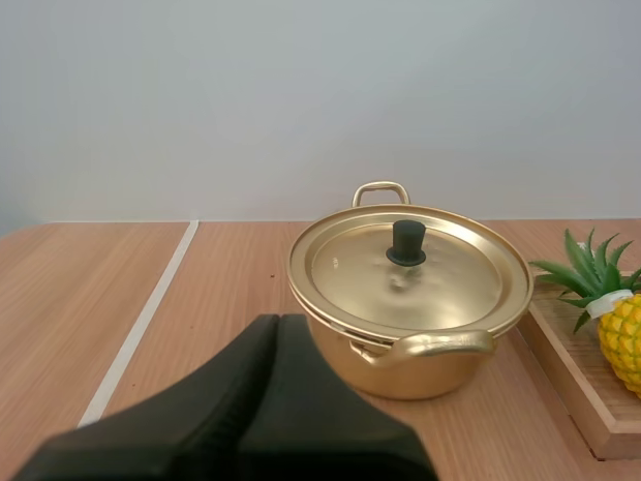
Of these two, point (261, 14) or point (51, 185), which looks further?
point (51, 185)

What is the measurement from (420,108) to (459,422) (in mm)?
314

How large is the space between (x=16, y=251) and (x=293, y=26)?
379mm

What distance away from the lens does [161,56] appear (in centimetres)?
40.3

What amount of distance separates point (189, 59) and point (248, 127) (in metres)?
0.087

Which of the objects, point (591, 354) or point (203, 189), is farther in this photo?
point (203, 189)

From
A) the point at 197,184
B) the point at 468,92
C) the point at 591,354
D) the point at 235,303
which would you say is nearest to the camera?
the point at 591,354

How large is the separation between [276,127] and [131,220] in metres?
0.217

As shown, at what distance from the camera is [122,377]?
11.42 inches

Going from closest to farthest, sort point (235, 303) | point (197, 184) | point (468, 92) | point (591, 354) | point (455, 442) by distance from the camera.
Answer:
point (455, 442), point (591, 354), point (235, 303), point (468, 92), point (197, 184)

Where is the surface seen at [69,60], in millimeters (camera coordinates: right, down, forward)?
(-252, -181, 405)

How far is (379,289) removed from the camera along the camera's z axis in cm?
26.1

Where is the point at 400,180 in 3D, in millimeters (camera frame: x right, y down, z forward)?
(94, -71, 473)

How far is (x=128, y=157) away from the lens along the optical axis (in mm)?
457

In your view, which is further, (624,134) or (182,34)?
(624,134)

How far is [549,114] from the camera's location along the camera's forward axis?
17.06 inches

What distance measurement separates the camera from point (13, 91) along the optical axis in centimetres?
42.0

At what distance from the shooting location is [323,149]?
453 millimetres

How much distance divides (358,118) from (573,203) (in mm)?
289

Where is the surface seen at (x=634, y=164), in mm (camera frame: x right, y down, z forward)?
(370, -89, 462)

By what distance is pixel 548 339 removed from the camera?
0.938ft

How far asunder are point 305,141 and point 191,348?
9.85 inches

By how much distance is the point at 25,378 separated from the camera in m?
0.289
